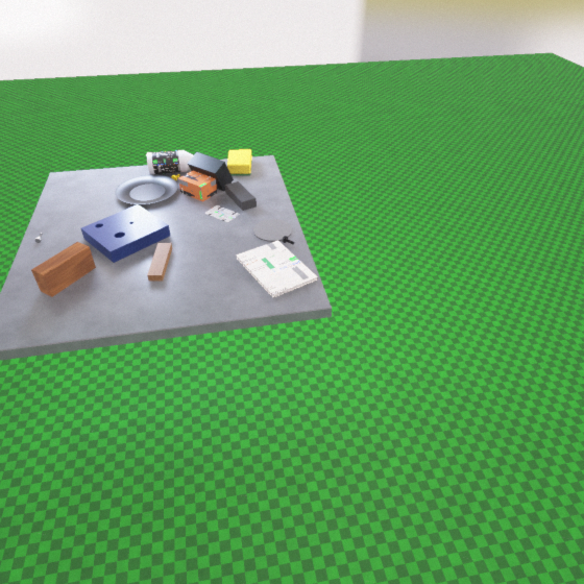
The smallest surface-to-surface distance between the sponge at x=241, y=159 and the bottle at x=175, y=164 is 8.6 centimetres.
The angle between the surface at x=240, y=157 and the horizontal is 0°.
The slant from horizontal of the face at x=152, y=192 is 1°.
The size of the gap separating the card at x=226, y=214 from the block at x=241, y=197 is 1.7 centimetres.
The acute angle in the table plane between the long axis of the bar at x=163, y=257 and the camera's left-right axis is 89°.
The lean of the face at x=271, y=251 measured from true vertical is 90°.
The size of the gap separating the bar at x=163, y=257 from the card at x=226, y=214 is 17.4 centimetres.
